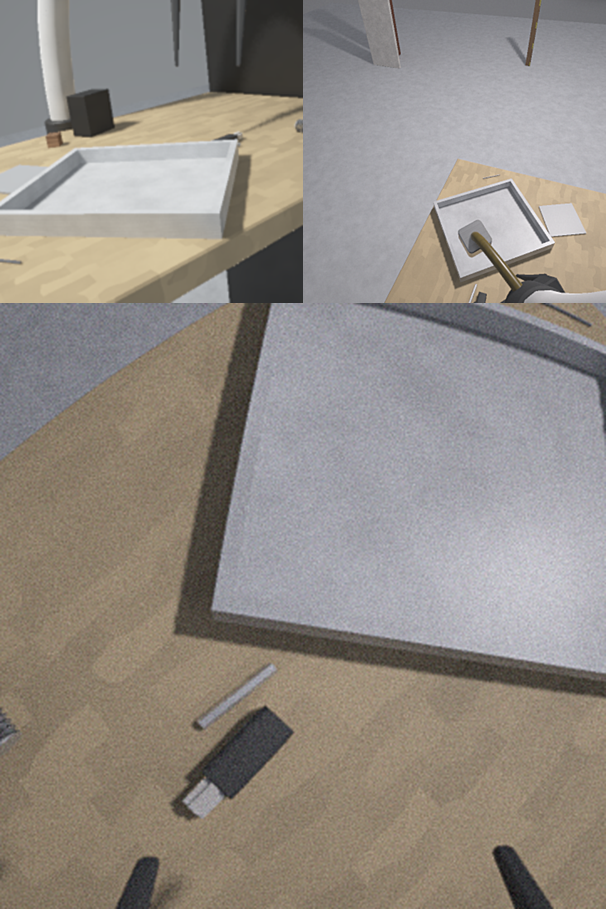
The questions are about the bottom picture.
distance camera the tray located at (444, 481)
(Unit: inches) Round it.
11 in
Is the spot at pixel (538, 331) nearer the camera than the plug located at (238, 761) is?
no
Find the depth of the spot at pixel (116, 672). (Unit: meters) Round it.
0.23 m
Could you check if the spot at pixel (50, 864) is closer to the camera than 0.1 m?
no
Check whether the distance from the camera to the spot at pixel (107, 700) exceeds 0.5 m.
no
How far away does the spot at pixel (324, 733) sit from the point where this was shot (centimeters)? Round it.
24 cm
